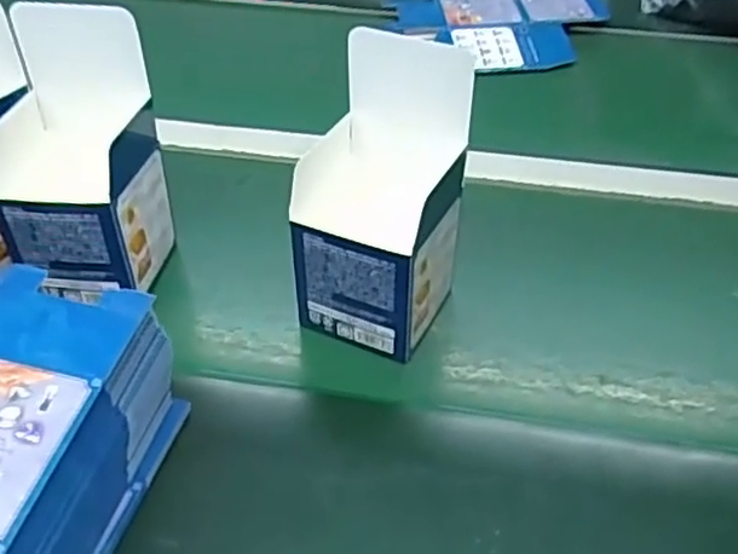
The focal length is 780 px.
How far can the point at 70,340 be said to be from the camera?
37.9 centimetres

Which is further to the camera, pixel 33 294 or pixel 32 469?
pixel 33 294

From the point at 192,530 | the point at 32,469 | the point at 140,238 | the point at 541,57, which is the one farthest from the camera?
the point at 541,57

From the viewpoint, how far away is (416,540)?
41.6cm

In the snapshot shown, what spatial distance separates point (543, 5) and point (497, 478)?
1.871 ft

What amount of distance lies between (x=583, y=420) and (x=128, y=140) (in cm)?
33.0

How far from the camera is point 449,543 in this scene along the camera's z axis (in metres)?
0.414

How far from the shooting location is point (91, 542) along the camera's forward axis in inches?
15.42

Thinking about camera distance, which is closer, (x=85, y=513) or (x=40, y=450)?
(x=40, y=450)

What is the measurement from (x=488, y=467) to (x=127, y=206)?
27.6 cm

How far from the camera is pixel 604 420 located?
1.556ft

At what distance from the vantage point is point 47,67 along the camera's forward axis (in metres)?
0.497

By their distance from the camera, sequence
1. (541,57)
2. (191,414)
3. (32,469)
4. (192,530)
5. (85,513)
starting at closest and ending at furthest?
1. (32,469)
2. (85,513)
3. (192,530)
4. (191,414)
5. (541,57)

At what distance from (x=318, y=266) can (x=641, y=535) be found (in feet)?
0.784

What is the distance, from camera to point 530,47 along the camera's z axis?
0.777 meters

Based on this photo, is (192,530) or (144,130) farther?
(144,130)

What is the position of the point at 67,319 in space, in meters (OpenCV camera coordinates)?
(-0.150, 0.021, 0.388)

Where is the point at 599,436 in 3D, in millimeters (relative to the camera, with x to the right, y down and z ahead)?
(137, 95, 464)

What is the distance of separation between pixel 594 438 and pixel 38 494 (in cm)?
30.5

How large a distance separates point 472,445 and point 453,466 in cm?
2.0

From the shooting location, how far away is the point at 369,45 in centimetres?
45.5

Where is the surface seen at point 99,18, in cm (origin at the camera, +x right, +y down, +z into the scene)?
(-16.4, -15.7, 47.3)

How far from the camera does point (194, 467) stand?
0.445 m
